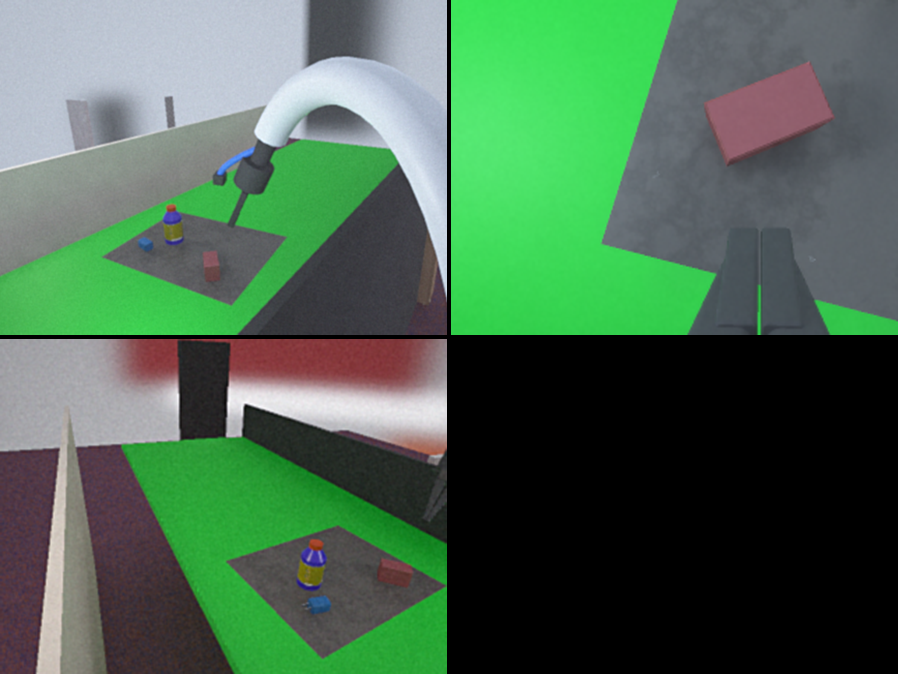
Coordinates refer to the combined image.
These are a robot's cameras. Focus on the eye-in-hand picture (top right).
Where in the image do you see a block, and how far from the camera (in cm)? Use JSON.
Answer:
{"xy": [767, 113], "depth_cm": 21.5}

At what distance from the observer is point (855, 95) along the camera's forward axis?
253 mm

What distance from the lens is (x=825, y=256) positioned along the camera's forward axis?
0.821 ft

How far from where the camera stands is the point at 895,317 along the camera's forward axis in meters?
0.242

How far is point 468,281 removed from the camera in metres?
0.280

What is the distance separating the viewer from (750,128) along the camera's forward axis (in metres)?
0.216

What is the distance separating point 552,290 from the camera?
27.3cm

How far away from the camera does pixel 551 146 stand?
278 millimetres

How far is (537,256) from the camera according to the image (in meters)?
0.275
